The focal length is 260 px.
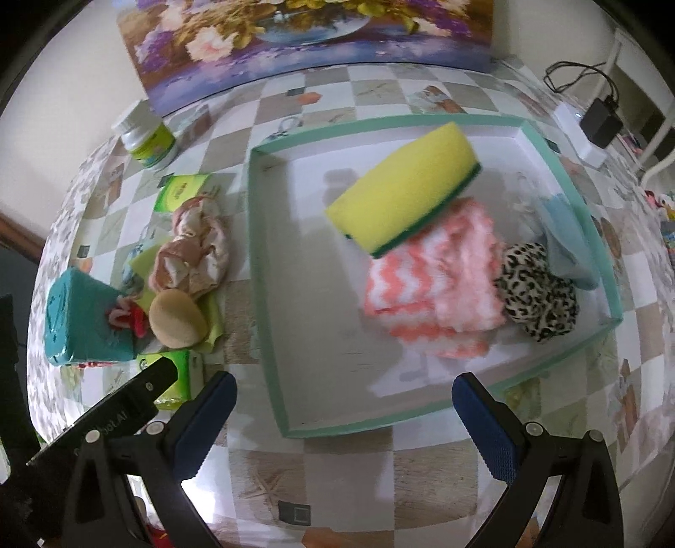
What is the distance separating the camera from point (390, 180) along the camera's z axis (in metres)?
0.101

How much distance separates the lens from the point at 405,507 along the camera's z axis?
5.30 inches

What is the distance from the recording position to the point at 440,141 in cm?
9.7

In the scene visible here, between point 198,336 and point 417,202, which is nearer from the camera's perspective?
point 417,202

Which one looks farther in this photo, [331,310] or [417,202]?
[331,310]

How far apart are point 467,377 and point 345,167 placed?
0.197m

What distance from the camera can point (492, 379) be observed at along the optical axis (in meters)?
0.156

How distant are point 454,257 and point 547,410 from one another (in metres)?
0.154

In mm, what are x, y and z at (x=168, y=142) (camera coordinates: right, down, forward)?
(-224, -200, 235)

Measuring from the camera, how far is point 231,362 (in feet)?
0.596

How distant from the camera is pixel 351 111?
0.236m

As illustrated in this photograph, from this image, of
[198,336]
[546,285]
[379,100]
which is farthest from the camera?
[379,100]

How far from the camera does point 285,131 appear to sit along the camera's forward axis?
0.783 ft

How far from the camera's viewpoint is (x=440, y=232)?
0.127 meters

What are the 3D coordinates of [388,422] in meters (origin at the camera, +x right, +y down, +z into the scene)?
(0.027, 0.072, 0.135)

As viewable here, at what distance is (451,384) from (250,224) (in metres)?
0.181

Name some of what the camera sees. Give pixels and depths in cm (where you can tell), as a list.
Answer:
- pink zigzag cloth [438,278]: 13.6 cm
- light blue cloth [565,240]
- leopard scrunchie [536,290]: 12.9 cm
- flower painting [304,38]
- teal-rimmed tray [270,295]: 18.9 cm
- yellow sponge [404,194]: 10.0 cm

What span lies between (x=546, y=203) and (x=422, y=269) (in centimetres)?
14.5
